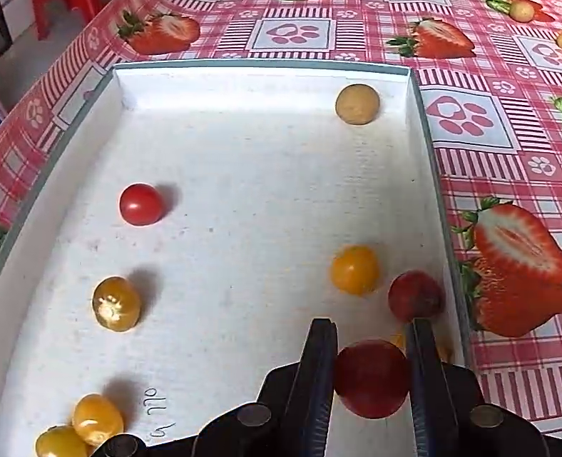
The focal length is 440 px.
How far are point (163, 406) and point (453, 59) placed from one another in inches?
13.00

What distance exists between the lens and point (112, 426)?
5.92 inches

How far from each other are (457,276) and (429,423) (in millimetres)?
98

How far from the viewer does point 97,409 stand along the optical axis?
151mm

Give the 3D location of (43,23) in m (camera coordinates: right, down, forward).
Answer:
(-1.177, -0.925, 1.709)

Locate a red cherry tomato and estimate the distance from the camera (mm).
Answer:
(371, 378), 110 mm

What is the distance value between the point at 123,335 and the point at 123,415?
0.038 metres

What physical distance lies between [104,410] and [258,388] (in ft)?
0.209

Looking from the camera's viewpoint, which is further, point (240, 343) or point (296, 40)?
point (296, 40)

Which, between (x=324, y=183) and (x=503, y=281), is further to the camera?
(x=324, y=183)

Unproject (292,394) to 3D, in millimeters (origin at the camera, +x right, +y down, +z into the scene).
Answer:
(2, 35, 90)

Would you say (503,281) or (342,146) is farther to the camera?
(342,146)

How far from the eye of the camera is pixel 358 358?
0.113 metres

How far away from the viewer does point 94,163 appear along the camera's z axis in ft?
0.872

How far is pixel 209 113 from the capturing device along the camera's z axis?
29.0 centimetres

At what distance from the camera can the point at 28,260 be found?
205mm

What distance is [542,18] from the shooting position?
0.400 meters

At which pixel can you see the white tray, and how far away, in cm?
(33, 188), 21.1 cm

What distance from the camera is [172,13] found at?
15.87 inches
